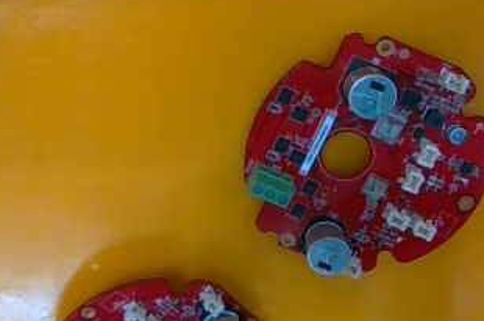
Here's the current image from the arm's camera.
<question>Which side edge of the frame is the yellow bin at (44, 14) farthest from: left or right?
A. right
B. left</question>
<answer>A</answer>
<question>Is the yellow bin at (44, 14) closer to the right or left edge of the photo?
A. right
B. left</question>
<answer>B</answer>
